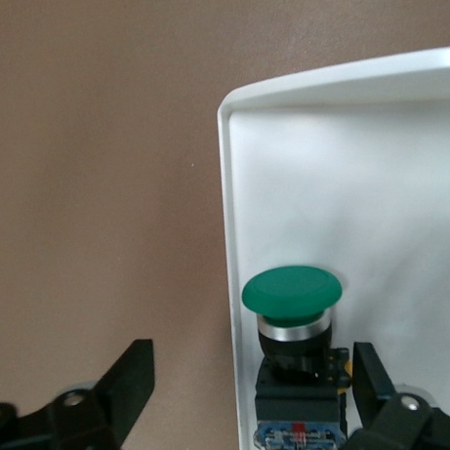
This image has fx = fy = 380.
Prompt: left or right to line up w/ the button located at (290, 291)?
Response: Right

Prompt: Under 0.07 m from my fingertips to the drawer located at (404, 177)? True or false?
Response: False

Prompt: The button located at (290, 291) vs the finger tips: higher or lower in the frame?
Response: Higher

